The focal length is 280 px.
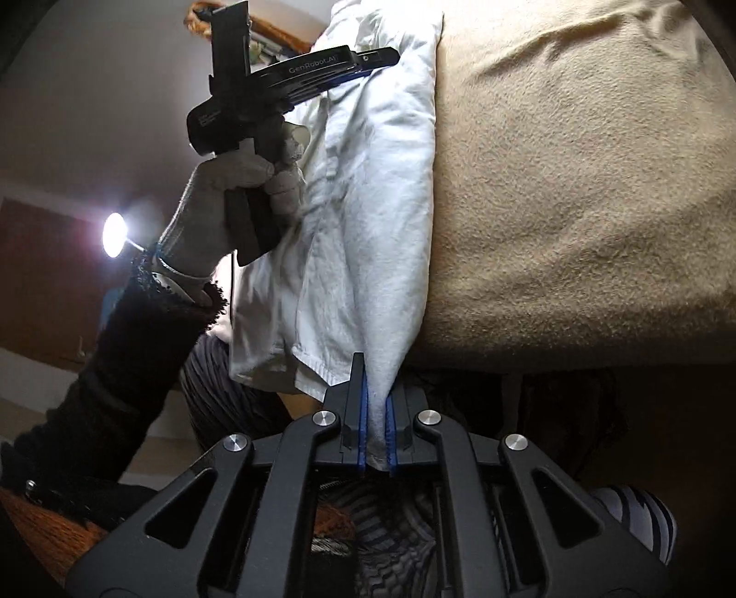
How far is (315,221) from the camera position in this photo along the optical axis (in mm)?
193

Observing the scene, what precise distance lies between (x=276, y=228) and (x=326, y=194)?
2.21 inches

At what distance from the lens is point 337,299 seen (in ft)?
0.475

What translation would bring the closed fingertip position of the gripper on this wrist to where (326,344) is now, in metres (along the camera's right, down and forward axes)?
(-0.024, -0.007, 0.019)

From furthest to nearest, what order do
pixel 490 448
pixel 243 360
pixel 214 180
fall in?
1. pixel 243 360
2. pixel 214 180
3. pixel 490 448

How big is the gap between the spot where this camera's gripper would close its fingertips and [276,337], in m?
0.096

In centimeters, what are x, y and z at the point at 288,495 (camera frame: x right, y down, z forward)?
(-1.8, 4.6, 4.9)

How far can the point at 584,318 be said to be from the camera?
7.8 centimetres

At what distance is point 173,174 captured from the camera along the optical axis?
0.961 metres

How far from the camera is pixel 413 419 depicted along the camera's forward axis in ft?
0.268

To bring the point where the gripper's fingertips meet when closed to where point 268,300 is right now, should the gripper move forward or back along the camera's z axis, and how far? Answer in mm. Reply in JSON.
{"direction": "forward", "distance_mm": 84}

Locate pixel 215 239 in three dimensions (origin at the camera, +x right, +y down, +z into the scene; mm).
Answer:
(-119, -39, 193)

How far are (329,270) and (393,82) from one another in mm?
139

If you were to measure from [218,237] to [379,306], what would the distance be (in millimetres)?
151

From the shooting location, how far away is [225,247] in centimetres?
20.3

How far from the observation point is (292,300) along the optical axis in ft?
0.611

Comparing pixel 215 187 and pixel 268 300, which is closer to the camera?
pixel 215 187

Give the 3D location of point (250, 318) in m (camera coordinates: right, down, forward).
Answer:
(-0.105, 0.026, 0.236)

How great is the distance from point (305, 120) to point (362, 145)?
0.134 metres

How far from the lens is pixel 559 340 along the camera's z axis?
0.087 meters

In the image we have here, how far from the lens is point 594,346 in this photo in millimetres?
78

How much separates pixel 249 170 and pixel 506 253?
0.553 ft

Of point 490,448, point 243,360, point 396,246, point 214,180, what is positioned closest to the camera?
point 490,448

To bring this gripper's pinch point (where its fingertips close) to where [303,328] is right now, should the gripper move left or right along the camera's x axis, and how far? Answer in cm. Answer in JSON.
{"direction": "left", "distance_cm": 4.0}

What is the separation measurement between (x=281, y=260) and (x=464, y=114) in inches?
6.53

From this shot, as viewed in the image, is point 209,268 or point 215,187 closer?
point 215,187
